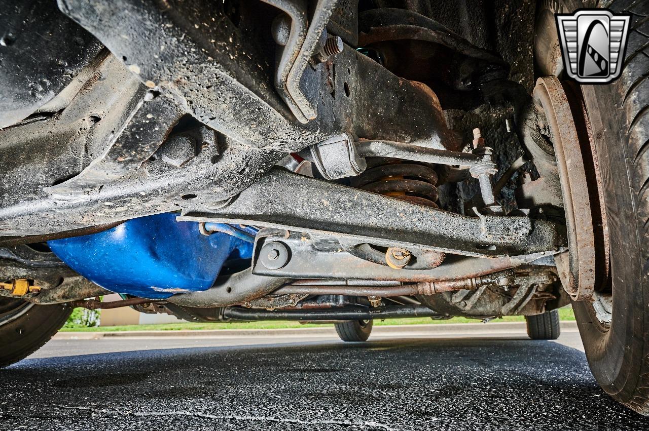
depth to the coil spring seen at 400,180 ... 26.3 inches.
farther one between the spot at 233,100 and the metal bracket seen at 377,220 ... The metal bracket seen at 377,220.
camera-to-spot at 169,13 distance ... 14.2 inches.
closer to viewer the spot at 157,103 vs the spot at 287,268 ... The spot at 157,103.
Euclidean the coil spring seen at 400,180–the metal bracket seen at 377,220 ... 3.8 inches.
